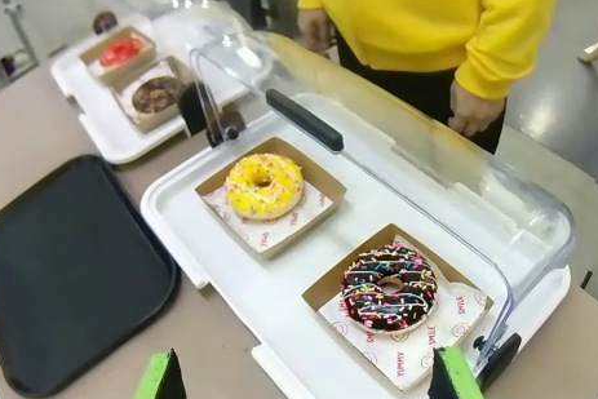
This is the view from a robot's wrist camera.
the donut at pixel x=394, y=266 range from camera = 45.7 centimeters.
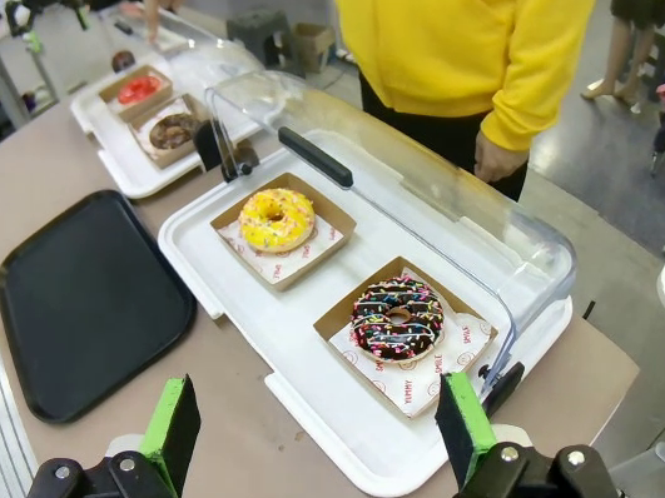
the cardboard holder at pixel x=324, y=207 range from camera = 57.9 centimeters.
